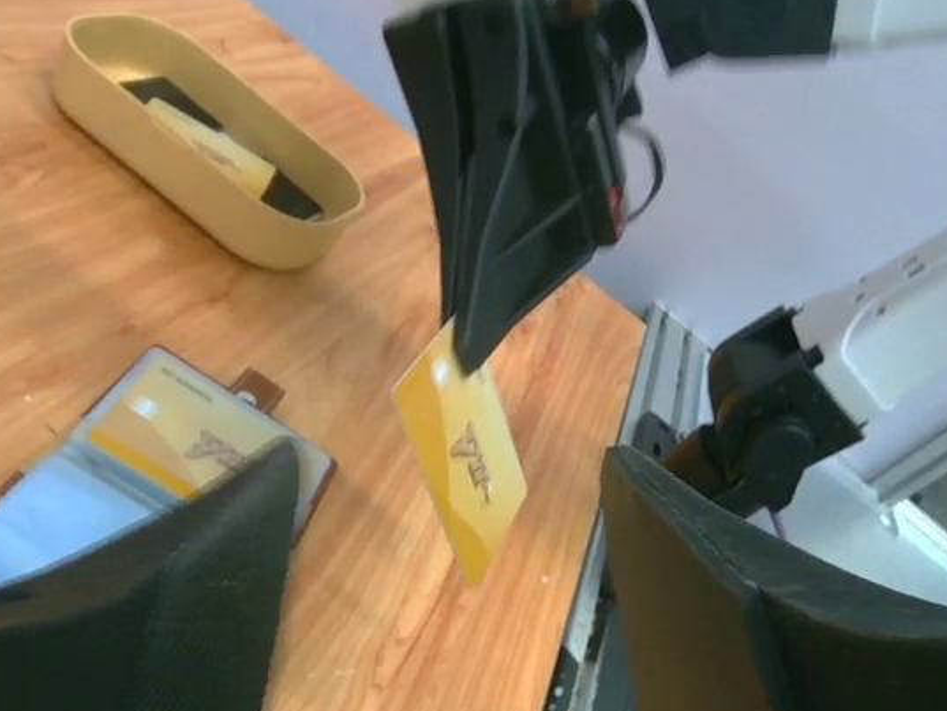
Query: How long is the tan dish located at (119, 48), measured along its longest visible side?
Result: 19.7cm
Query: How distant is the tan dish located at (119, 48) from the yellow-gold card located at (457, 427)?
Result: 37.9cm
